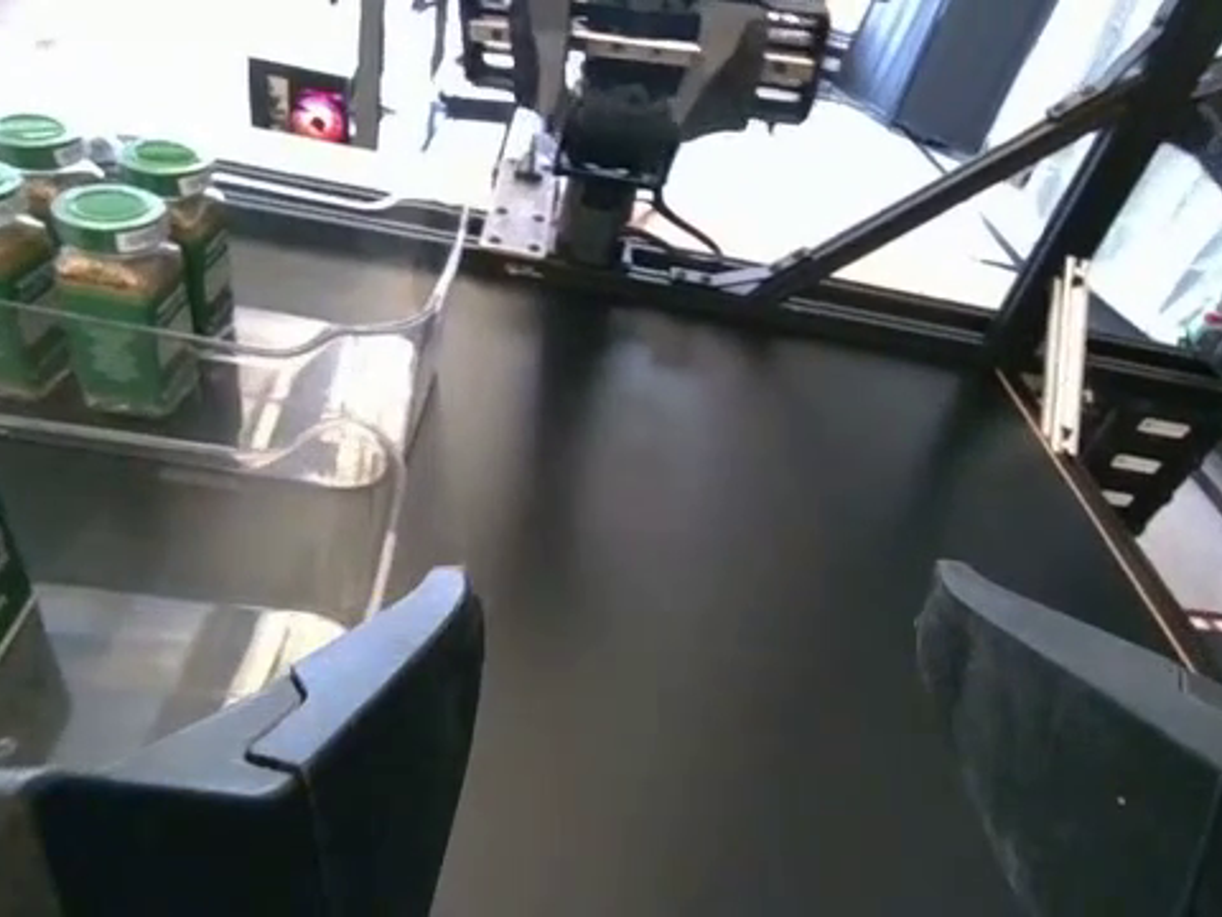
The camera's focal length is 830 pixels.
- If the image were mistakenly rotated a full 360 degrees, which side of centre would the green-lidded jar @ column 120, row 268 land on, right or left?
- left
- If you push the green lid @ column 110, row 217 toward the centre of the photo, on which side of it are you, right or left?
- left
